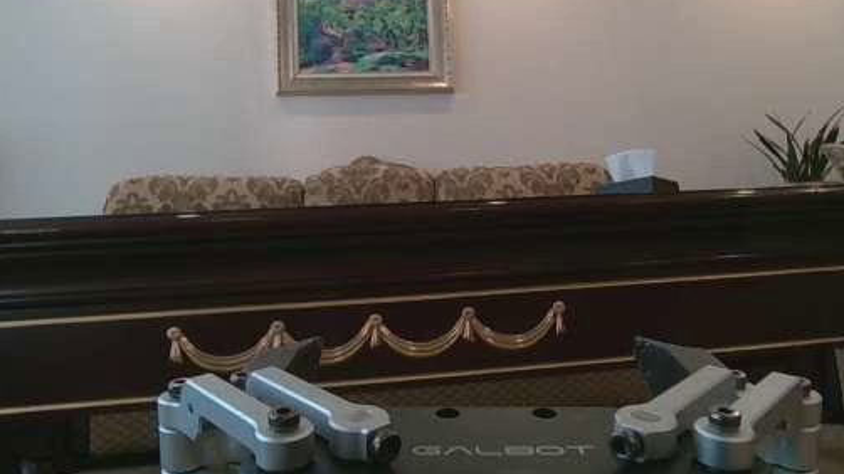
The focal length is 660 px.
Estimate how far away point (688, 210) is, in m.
0.799
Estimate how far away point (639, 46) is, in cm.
323.6
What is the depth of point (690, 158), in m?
3.160
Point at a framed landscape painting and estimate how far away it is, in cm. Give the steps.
Position in the image: (360, 22)
Edge pixels: (278, 26), (448, 26)
Size in the image = 448 - 278 = 170 px
True size: about 78.4 cm
Depth = focal length * true size / size in the image = 660 * 78.4 / 170 = 304.4 cm
